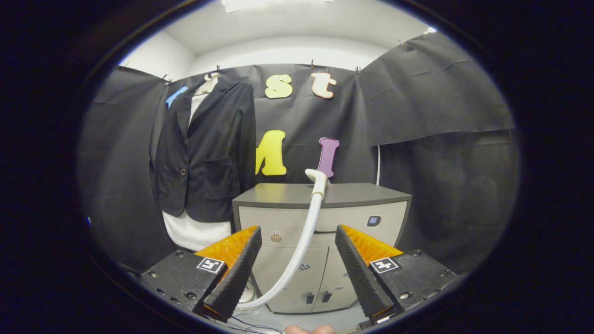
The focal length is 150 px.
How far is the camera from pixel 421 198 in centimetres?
58.9

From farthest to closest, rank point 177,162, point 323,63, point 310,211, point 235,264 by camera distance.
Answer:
point 323,63 → point 177,162 → point 310,211 → point 235,264

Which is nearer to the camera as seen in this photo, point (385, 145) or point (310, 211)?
point (310, 211)

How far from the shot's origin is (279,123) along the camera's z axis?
84.7 centimetres

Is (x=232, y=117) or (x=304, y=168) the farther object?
(x=304, y=168)

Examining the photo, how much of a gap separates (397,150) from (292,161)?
2.067ft

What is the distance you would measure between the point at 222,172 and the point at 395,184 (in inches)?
34.61

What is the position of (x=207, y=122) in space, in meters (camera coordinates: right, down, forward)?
(-0.298, -0.186, 0.397)

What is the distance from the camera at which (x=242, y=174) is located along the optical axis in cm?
45.8

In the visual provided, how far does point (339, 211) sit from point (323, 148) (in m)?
0.633

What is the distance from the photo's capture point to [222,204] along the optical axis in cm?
39.8

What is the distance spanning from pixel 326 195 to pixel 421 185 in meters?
0.571

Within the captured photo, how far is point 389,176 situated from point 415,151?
26.8 centimetres

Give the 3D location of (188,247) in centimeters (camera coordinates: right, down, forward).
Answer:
(-41.5, 31.5, 37.6)

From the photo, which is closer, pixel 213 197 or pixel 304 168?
pixel 213 197

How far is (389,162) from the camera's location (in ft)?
2.691

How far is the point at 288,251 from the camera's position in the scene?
1.165ft

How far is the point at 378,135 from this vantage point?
79.7 cm

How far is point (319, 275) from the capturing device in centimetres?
37.5

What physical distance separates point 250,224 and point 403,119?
2.712ft

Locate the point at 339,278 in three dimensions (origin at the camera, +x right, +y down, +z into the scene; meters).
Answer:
(0.133, 0.409, 0.380)

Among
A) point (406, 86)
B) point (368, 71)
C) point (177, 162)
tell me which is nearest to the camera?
point (177, 162)

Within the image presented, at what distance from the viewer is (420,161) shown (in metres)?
0.588
